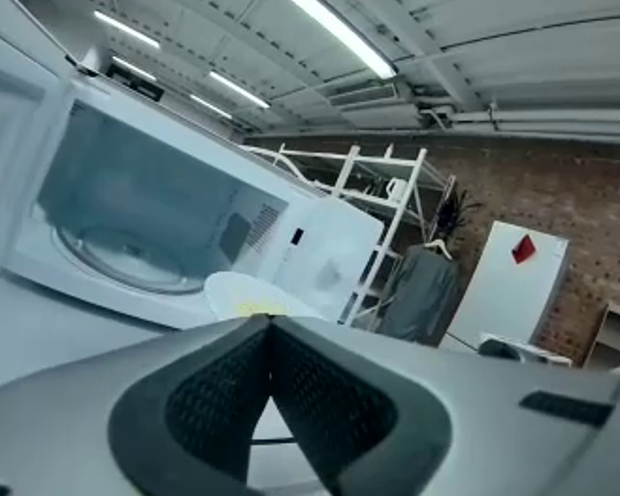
[request] What's the z-distance of the surface at <389, 119> from the camera? Roughly is fine.
[reply] roughly 3.4 meters
[request] The surface at <25, 76> or the surface at <447, 49>, farther from camera?
[reply] the surface at <447, 49>
[request] Distance between the surface at <161, 264> and the surface at <447, 49> please
Roughly is fine.
[reply] roughly 2.8 meters
[request] What's the camera's distance to the surface at <161, 264>? Roughly is fine.
[reply] roughly 0.4 meters
